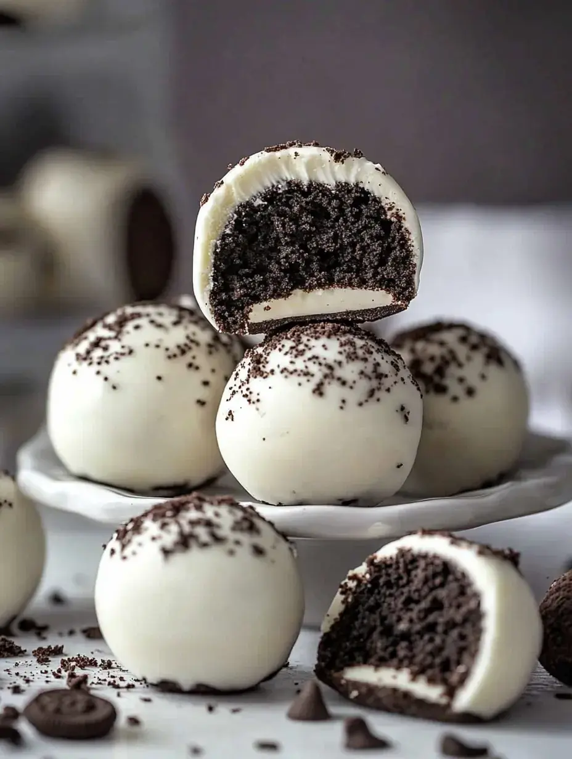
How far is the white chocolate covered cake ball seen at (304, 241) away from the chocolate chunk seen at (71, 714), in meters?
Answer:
0.098m
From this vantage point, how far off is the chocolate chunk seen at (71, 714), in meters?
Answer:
0.275m
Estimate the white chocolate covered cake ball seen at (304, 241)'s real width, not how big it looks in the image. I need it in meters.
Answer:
0.042m
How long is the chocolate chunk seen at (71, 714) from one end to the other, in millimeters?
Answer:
15mm
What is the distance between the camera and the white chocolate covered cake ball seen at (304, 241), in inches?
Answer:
12.6in
